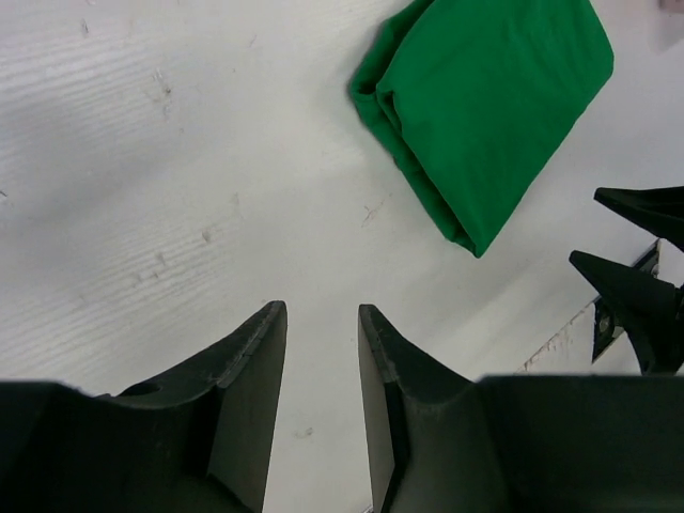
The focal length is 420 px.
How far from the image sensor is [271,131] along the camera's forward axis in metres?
0.27

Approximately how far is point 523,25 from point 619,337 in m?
0.58

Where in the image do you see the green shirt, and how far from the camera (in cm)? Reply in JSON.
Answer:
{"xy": [486, 108], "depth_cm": 33.0}

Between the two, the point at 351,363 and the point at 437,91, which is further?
the point at 351,363

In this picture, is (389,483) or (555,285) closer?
(389,483)

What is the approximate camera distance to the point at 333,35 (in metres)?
0.27

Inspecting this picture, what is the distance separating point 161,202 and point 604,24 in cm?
49.1

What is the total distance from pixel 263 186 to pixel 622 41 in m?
0.47

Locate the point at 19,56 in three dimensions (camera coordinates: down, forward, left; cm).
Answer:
(-9.4, 18.8, 14.5)

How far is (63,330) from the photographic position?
22.7 cm

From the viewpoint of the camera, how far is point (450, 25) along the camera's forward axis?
0.946 feet

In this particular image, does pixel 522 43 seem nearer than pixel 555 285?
Yes

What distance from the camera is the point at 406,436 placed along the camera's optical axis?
0.203ft

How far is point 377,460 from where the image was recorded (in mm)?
102

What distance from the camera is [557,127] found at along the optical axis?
37.6 centimetres

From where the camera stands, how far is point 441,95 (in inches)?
11.88

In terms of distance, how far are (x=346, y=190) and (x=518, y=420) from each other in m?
0.29

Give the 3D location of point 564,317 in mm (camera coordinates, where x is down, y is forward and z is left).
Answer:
(74, 563, -309)
